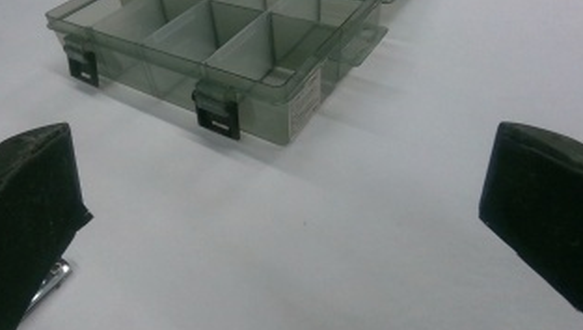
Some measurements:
Query: Depth order question: does pixel (386, 8) come after the box seen at (230, 23) going away from the camera? True or false?
Result: True.
Query: Could you check if pixel (231, 82) is closer to the camera than 380 millimetres? True or false?
Result: True.
Query: What's the distance from my viewpoint to pixel (75, 82)? No need to be exact. Say it as you would aloud.
Result: Two hundred seventy-three millimetres.
Query: Pixel (97, 258) or pixel (122, 159): which one is nearer the camera?
Result: Pixel (97, 258).
Query: How far apart are pixel (447, 81) and the box seen at (230, 23) in real space, point to point? No need to be exact. Say it as you would aloud.
Result: One hundred forty-two millimetres.
Query: Please give distance of pixel (285, 230) from pixel (75, 82). No need to be exact. Say it as you would aloud.
Result: One hundred ninety-seven millimetres.
Query: Tell me the distance between the camera and pixel (285, 230). No need to be exact. Say it as you would aloud.
Result: One hundred eighty-three millimetres.
